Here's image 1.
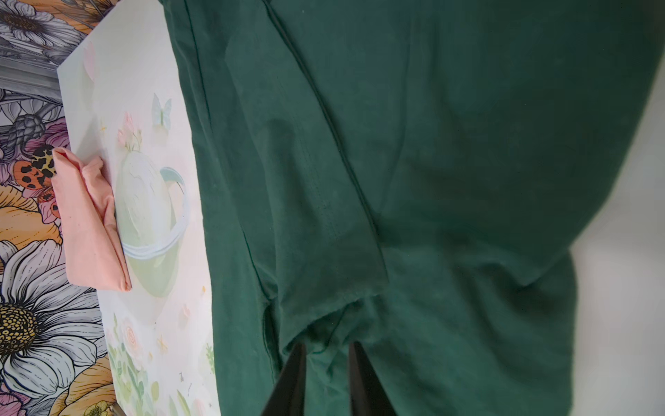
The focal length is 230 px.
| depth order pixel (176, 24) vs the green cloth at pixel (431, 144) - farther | Pixel (176, 24). |
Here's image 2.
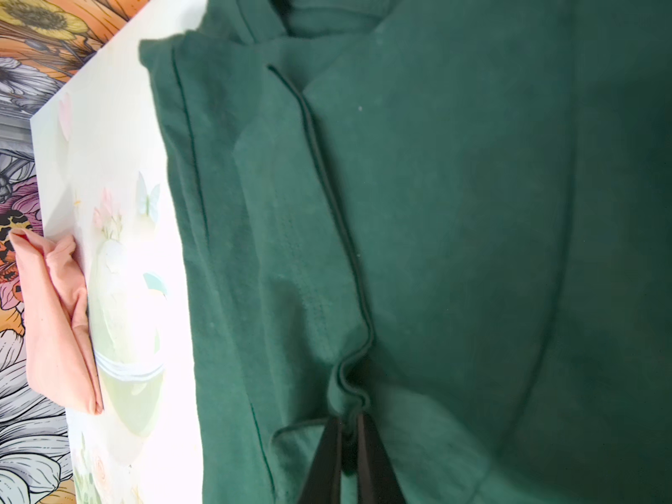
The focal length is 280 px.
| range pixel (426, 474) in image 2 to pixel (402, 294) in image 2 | 6.4 centimeters. |
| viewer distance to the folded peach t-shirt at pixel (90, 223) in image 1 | 37.9 centimeters. |
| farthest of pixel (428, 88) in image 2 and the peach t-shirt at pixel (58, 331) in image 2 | The peach t-shirt at pixel (58, 331) in image 2. |
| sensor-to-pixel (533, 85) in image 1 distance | 9.4 centimeters. |
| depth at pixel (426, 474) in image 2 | 10.1 centimeters. |
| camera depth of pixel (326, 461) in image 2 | 6.9 centimeters. |
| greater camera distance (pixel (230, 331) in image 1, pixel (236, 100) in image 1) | Pixel (230, 331) in image 1. |
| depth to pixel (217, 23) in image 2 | 14.1 centimeters. |
